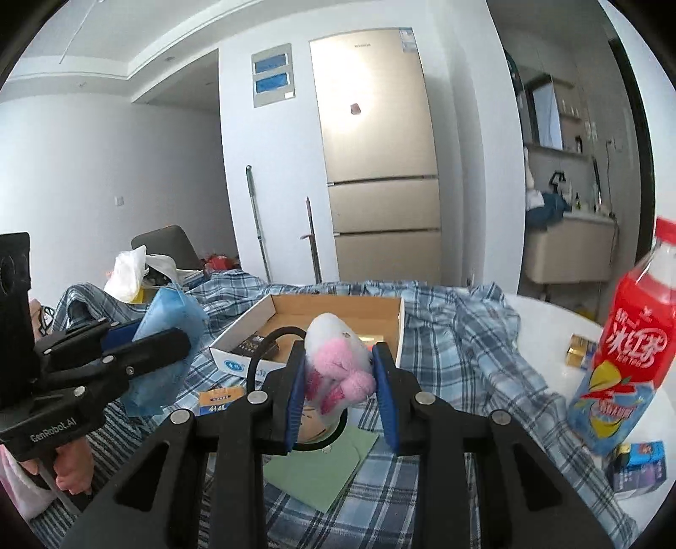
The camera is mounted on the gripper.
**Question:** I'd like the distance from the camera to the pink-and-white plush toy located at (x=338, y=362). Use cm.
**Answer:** 9.6 cm

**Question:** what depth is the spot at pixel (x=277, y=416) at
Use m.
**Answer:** 0.071 m

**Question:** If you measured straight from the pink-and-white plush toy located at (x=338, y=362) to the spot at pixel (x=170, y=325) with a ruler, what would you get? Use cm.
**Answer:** 9.2 cm

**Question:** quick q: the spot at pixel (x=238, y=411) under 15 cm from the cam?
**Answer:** yes

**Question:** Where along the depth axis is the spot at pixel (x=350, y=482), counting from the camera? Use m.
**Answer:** 0.170 m

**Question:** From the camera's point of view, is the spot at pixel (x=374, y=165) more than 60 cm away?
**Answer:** yes

